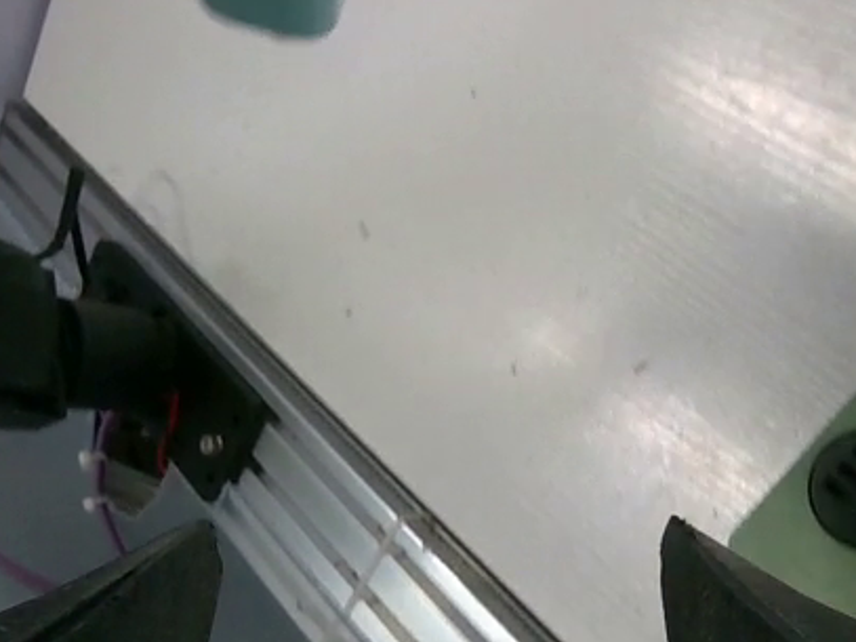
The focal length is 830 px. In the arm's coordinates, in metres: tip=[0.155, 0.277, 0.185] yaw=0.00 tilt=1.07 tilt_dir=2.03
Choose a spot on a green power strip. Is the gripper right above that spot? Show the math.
Green power strip: at (781, 537)
Spot straight below the gripper: (744, 508)
Error right in the picture ≈ 0.012 m
Error up in the picture ≈ -0.008 m
Picture right, in the arm's axes = (cos(yaw), sin(yaw)) = (cos(0.00), sin(0.00)) = (1.000, 0.000)
Picture up, in the arm's axes = (-sin(yaw), cos(yaw)) = (0.000, 1.000)
Move = error right × picture right + error up × picture up = 0.012 × (1.000, 0.000) + (-0.008) × (0.000, 1.000) = (0.012, -0.008) m
Goal = tip + move = (0.155, 0.277) + (0.012, -0.008) = (0.167, 0.269) m
Length of the move = √(0.012² + (-0.008)²) = 0.014 m
Lined up (within 0.02 m)? 0.014 < 0.02, so yes
